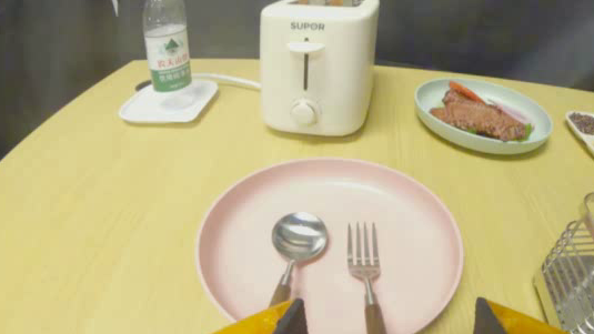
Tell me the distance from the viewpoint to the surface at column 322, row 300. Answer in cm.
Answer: 24.1 cm
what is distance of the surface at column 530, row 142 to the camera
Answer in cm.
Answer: 36.5 cm
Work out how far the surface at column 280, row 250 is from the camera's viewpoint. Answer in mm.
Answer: 275 mm
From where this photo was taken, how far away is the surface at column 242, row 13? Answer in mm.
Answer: 714 mm
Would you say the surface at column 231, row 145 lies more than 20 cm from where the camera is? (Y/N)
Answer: Y
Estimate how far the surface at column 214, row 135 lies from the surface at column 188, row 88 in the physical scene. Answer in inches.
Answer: 4.4 in
